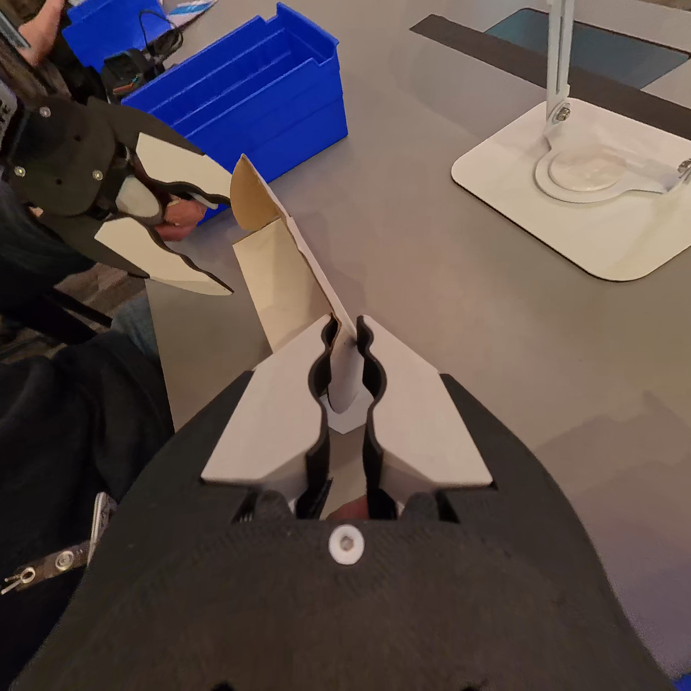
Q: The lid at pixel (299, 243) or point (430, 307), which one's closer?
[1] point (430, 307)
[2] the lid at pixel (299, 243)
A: 2
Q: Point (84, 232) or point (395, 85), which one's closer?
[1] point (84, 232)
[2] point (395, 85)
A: 1
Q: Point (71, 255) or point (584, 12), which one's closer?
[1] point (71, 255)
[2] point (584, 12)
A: 1
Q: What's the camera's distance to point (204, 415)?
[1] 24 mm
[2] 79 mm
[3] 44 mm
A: 2
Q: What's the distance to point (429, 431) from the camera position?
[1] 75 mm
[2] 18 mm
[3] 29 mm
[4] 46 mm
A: 1
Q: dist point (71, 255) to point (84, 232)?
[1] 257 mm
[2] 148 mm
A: 2
